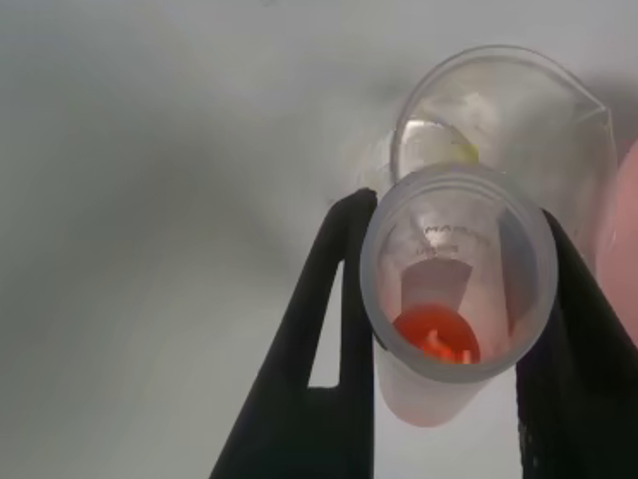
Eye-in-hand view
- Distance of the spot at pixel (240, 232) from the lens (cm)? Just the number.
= 27.1
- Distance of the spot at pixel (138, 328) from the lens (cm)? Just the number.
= 26.7
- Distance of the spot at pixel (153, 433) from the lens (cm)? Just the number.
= 26.9
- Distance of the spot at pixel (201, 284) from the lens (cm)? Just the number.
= 27.0
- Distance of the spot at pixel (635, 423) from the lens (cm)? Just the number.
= 6.7
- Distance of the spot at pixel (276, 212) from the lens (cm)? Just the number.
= 27.3
